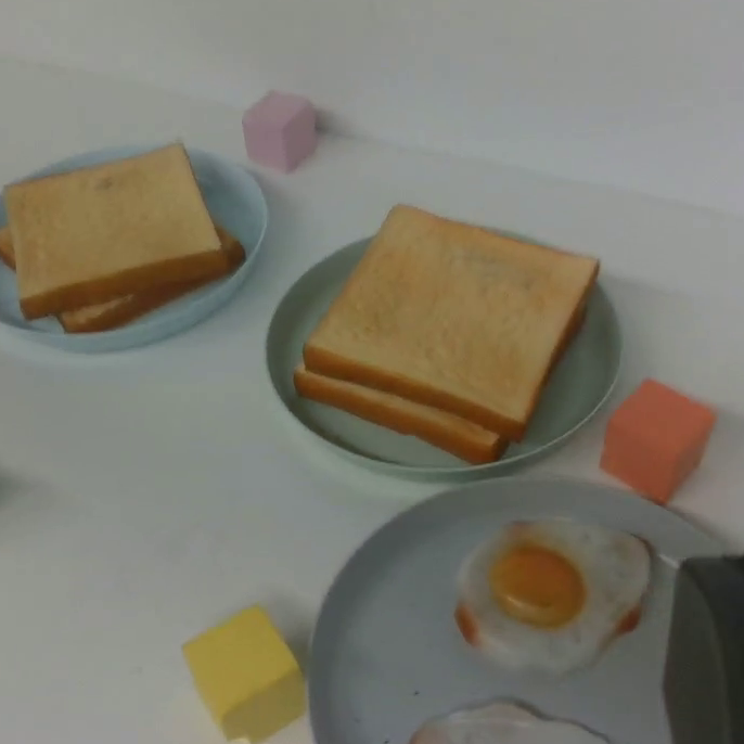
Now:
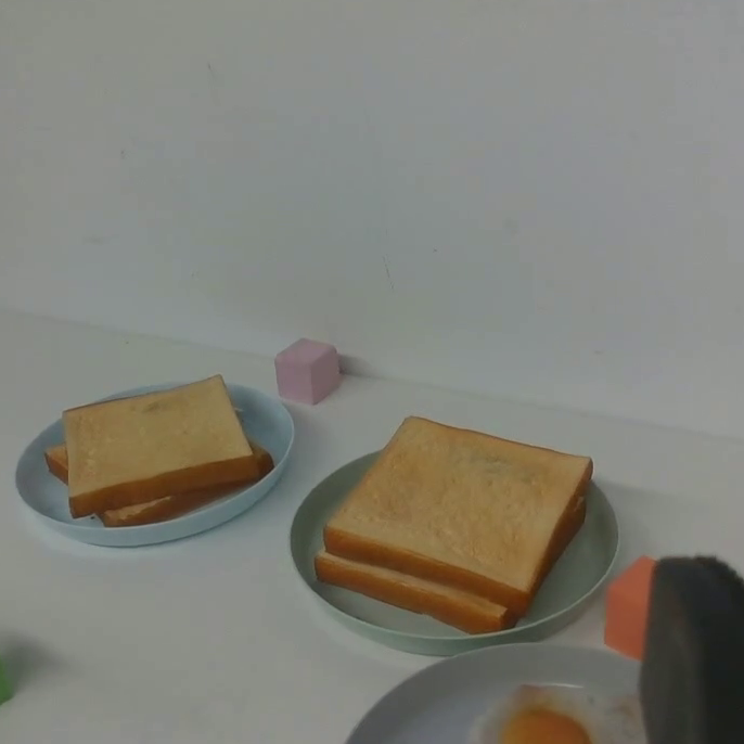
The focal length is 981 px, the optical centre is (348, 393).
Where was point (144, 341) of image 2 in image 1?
[92, 87]
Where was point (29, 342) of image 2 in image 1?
out of view
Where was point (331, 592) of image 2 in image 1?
[311, 411]
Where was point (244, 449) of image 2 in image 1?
[211, 240]
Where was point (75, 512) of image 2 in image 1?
[28, 313]
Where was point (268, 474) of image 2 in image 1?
[239, 268]
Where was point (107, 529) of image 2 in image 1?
[65, 336]
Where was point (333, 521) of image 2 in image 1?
[314, 337]
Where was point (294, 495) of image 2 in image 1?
[269, 293]
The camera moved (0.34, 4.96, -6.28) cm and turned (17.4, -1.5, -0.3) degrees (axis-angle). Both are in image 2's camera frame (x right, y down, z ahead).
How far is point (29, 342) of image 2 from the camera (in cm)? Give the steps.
In image 1: out of view, so can't triangulate
Estimated depth ≈ 89.9 cm
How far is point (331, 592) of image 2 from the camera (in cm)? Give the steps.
In image 1: (311, 411)
Lens distortion: small
Without the rotation = (311, 411) rotated by (-17.4, 1.5, 0.3) degrees = (335, 720)
Shift in y = 720 − 592 = 128 px
Pixels from centre = 720 − 393 = 327 px
Depth = (focal length × move down − pixels from centre × move ahead) ÷ shift = (981 × 4.96 − 327 × (-6.28)) ÷ 128 = (4865.76 − (-2053.56)) ÷ 128 = 6919.32 ÷ 128 = 54.1 cm
